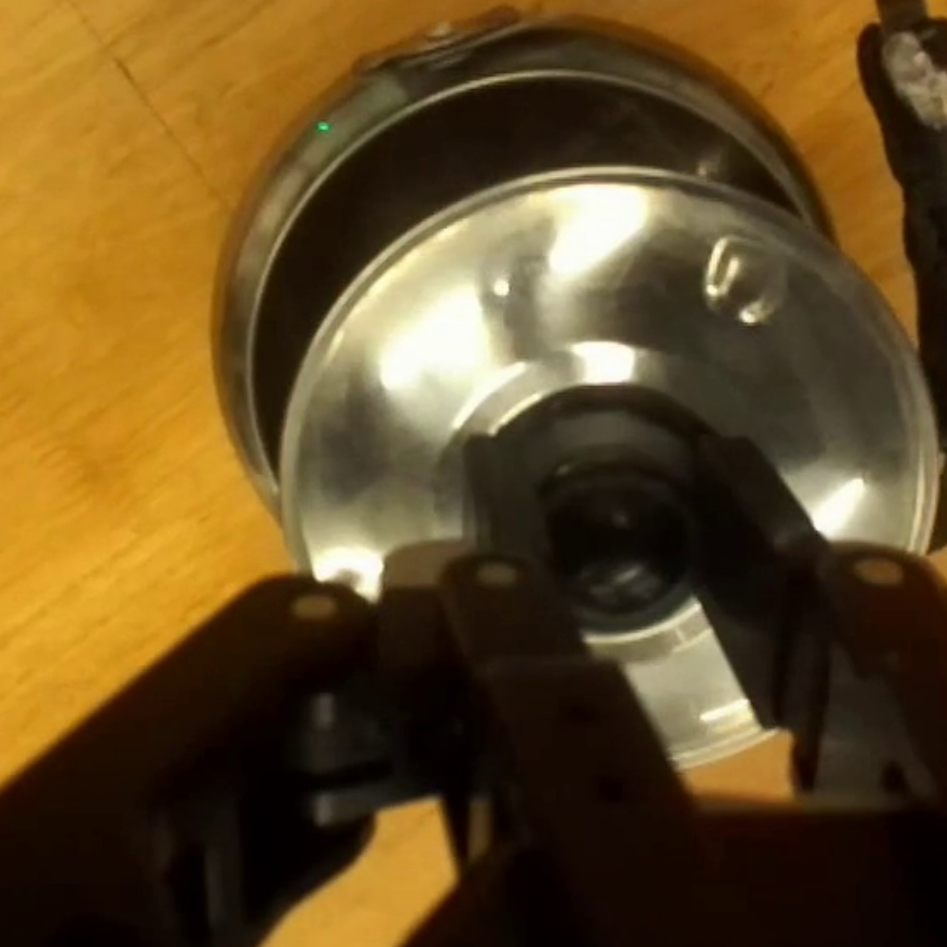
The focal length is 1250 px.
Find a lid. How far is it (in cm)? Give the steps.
Location: (608, 273)
Endpoints: (294, 398), (912, 344)
Size in the image = √((912 − 294)² + (398 − 344)²) = 620 px
Physical size ≈ 9.0 cm
Distance from the camera = focal length × physical size ÷ size in the image = 1250 × 9.0 ÷ 620 = 18.1 cm
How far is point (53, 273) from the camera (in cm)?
27.3
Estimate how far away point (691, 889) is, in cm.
7.6
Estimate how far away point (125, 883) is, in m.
0.086
